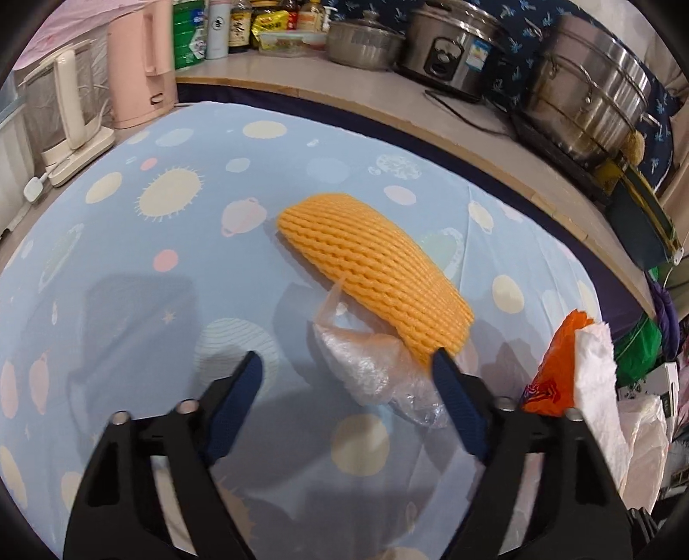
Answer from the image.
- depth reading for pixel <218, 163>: 21.4 centimetres
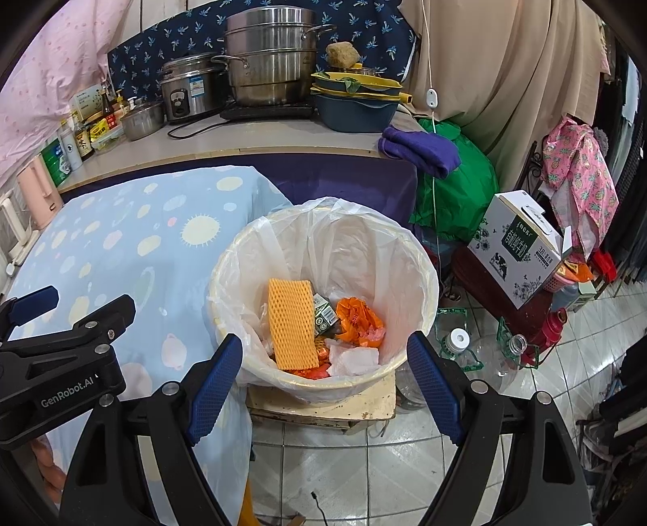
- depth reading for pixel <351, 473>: 66.6 centimetres
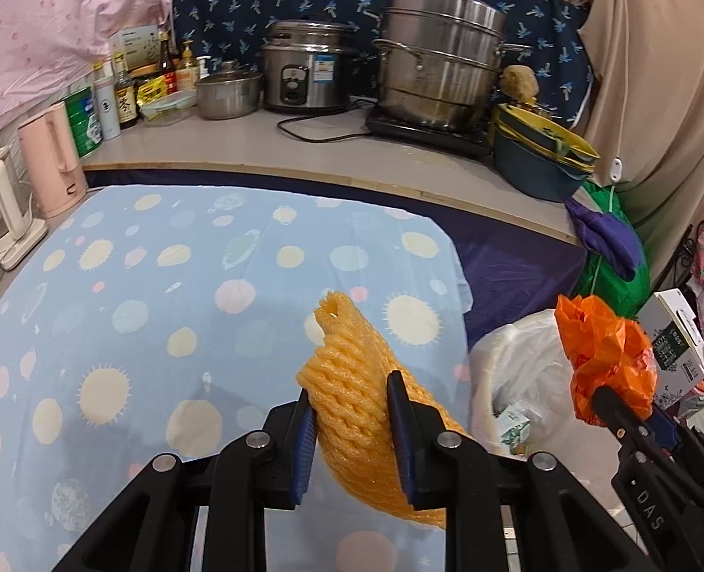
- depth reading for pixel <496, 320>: 77.2 centimetres
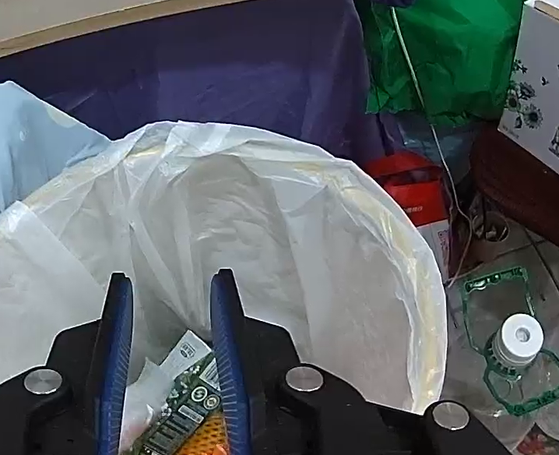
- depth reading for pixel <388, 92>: 65.8 centimetres
